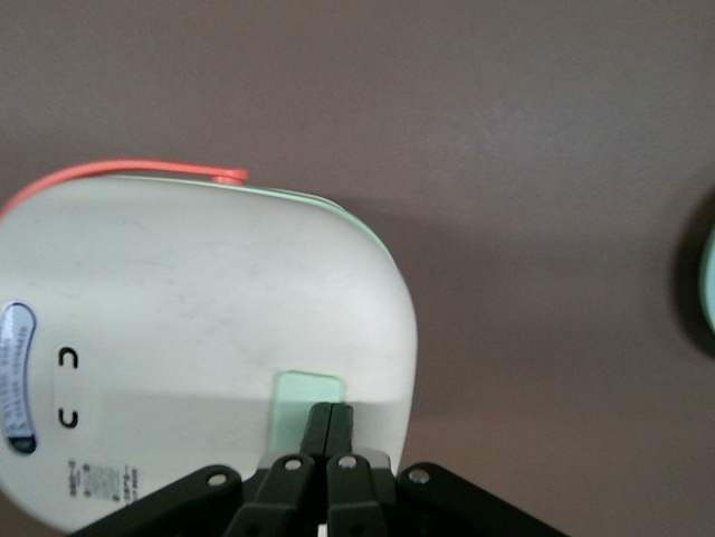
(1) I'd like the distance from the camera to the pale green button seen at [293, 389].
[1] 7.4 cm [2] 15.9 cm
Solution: 2
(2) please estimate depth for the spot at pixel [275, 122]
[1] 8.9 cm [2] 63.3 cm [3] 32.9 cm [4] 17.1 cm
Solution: 3
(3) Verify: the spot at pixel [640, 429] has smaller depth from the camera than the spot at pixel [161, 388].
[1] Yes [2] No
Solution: 2
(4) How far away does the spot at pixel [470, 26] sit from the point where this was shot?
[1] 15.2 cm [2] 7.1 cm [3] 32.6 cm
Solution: 3
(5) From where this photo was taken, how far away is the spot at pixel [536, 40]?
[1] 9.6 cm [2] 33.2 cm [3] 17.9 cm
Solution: 2
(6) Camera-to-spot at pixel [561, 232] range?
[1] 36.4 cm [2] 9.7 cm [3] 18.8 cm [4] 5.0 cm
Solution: 1
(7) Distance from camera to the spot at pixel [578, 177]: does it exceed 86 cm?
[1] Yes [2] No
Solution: 2
